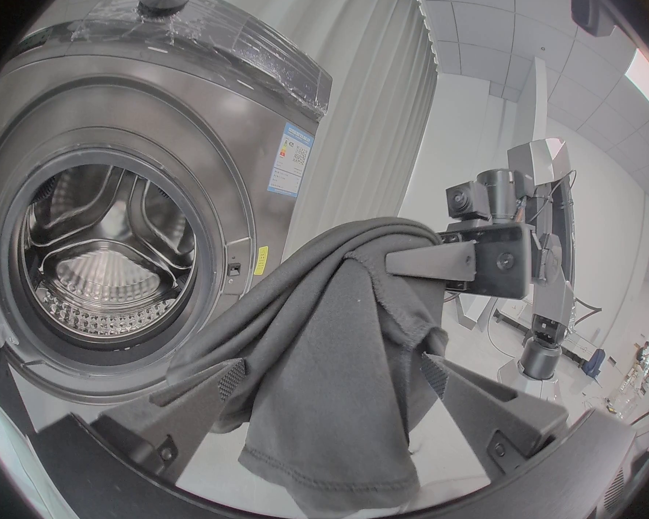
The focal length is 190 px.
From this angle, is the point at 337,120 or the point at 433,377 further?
the point at 337,120

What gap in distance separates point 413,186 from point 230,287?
8.206ft

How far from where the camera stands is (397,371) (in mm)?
85

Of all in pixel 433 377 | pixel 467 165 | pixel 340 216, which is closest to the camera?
pixel 433 377

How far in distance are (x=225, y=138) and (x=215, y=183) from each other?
59 mm

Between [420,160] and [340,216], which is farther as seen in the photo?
[420,160]

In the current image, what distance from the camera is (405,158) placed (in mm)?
1821

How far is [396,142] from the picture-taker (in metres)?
1.484

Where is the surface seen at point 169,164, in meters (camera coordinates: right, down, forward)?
(-0.177, -0.110, 0.167)

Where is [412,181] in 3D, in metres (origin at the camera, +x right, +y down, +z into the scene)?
(1.115, -1.006, 2.203)

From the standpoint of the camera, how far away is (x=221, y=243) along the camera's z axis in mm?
264

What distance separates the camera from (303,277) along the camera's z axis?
0.100m

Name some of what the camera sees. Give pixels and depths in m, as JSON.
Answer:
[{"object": "cloth", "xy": [330, 348], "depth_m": 0.083}]

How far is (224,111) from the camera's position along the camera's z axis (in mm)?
176

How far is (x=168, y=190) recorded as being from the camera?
175mm

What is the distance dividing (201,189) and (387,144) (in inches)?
62.80

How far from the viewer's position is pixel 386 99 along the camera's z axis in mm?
1085

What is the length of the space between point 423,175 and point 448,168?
326 mm
